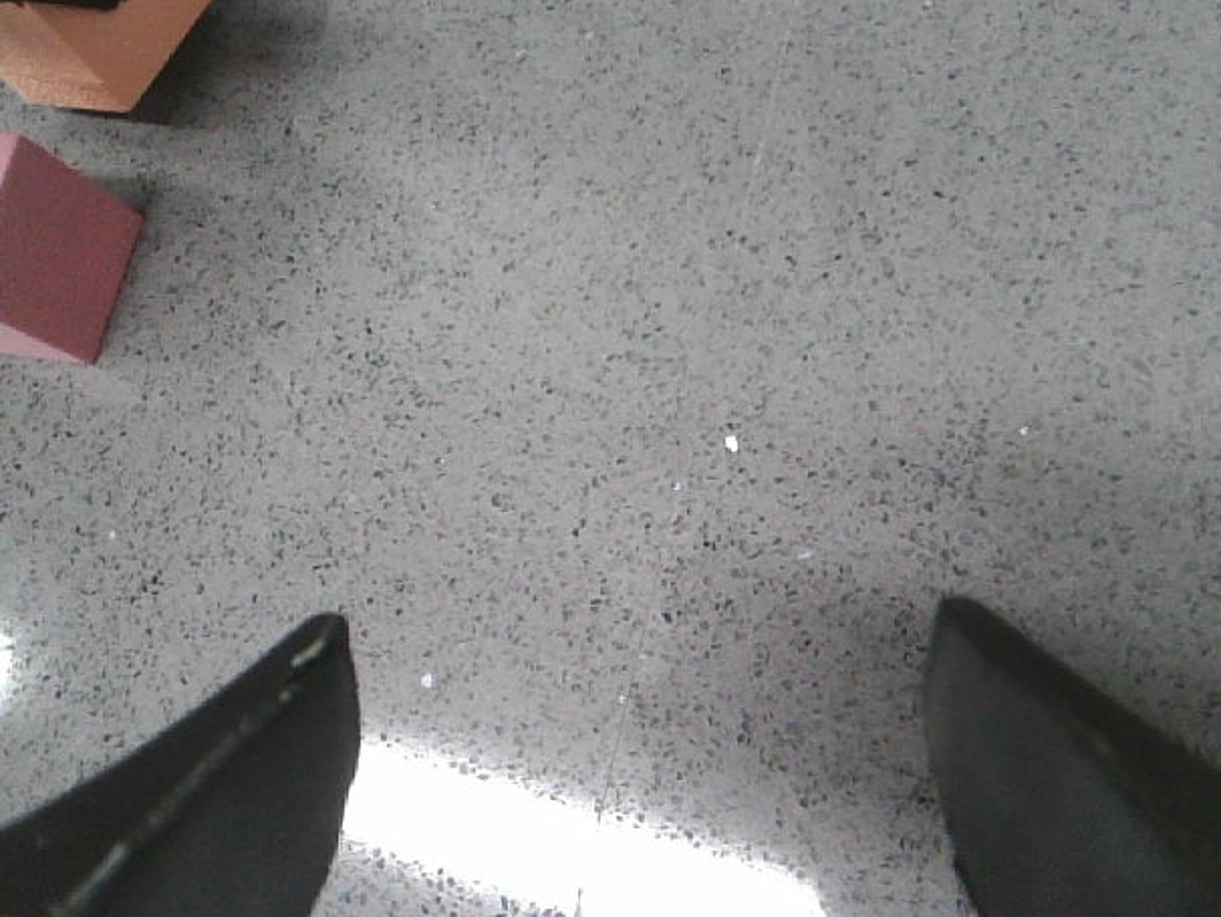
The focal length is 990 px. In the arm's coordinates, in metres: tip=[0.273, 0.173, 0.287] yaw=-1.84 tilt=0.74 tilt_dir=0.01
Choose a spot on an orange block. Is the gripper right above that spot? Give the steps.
Orange block: pixel (65, 55)
Where the gripper would land: (820, 731)
Offset right in the image ~ -0.228 m
Offset up in the image ~ 0.220 m
Image right, in the arm's axes = (cos(yaw), sin(yaw)) = (cos(-1.84), sin(-1.84)) = (-0.266, -0.964)
Image up, in the arm's axes = (-sin(yaw), cos(yaw)) = (0.964, -0.266)
Move = offset right * image right + offset up * image up = -0.228 * (-0.266, -0.964) + 0.220 * (0.964, -0.266) = (0.273, 0.161) m
Goal = tip + move = (0.273, 0.173) + (0.273, 0.161) = (0.546, 0.334) m
Distance to move = sqrt(0.273**2 + 0.161**2) = 0.317 m
Lined up (within 0.02 m)? 0.317 >= 0.02, so no
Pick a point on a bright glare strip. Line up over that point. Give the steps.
Bright glare strip: pixel (526, 845)
Where the gripper would land: (820, 731)
Offset right in the image ~ -0.084 m
Offset up in the image ~ -0.028 m
Image right, in the arm's axes = (cos(yaw), sin(yaw)) = (cos(-1.84), sin(-1.84)) = (-0.266, -0.964)
Image up, in the arm's axes = (-sin(yaw), cos(yaw)) = (0.964, -0.266)
Move = offset right * image right + offset up * image up = -0.084 * (-0.266, -0.964) + (-0.028) * (0.964, -0.266) = (-0.005, 0.088) m
Goal = tip + move = (0.273, 0.173) + (-0.005, 0.088) = (0.268, 0.261) m
Distance to move = sqrt((-0.005)**2 + 0.088**2) = 0.088 m
Lined up to begin with (within 0.02 m)? 0.088 >= 0.02, so no
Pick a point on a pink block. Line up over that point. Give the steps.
Pink block: pixel (69, 236)
Where the gripper would land: (820, 731)
Offset right in the image ~ -0.235 m
Offset up in the image ~ 0.165 m
Image right, in the arm's axes = (cos(yaw), sin(yaw)) = (cos(-1.84), sin(-1.84)) = (-0.266, -0.964)
Image up, in the arm's axes = (-sin(yaw), cos(yaw)) = (0.964, -0.266)
Move = offset right * image right + offset up * image up = -0.235 * (-0.266, -0.964) + 0.165 * (0.964, -0.266) = (0.222, 0.183) m
Goal = tip + move = (0.273, 0.173) + (0.222, 0.183) = (0.495, 0.356) m
Distance to move = sqrt(0.222**2 + 0.183**2) = 0.288 m
Lined up to begin with (within 0.02 m)? 0.288 >= 0.02, so no
